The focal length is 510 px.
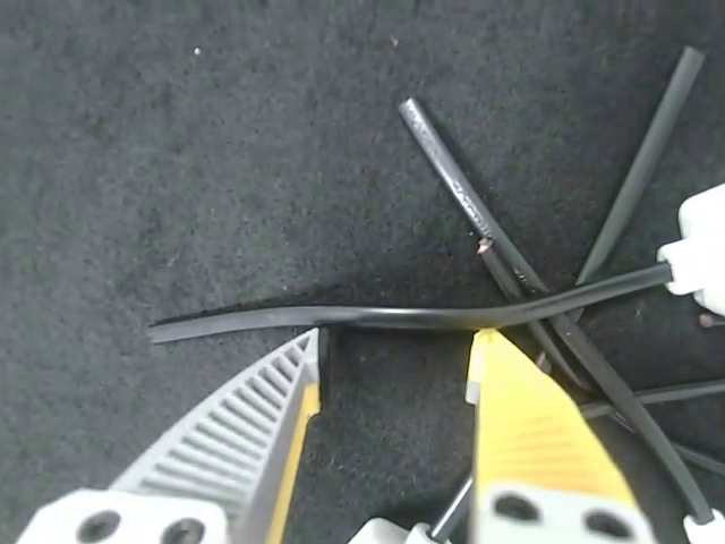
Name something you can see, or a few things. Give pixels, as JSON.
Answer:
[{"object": "glossy black cable", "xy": [239, 319]}]

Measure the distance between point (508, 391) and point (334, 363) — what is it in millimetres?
49

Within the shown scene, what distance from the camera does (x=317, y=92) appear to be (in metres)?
0.119

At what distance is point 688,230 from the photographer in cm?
11.7

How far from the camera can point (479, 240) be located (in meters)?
0.126

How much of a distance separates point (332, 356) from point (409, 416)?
0.026 m

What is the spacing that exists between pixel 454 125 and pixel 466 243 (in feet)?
0.092

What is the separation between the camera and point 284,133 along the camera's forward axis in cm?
12.2

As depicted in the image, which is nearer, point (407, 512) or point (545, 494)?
point (545, 494)

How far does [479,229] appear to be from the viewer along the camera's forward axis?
125 millimetres

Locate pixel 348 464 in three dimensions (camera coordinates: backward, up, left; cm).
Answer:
(-14.1, -5.4, 0.0)

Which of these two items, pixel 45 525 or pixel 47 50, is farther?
pixel 47 50

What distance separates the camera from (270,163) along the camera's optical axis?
0.406ft

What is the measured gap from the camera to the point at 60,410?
0.465 ft

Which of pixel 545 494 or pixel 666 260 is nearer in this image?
pixel 545 494

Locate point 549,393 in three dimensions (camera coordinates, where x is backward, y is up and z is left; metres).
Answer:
(-0.099, -0.024, -0.038)

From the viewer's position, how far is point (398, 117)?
0.120 meters

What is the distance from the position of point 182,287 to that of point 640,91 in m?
0.118
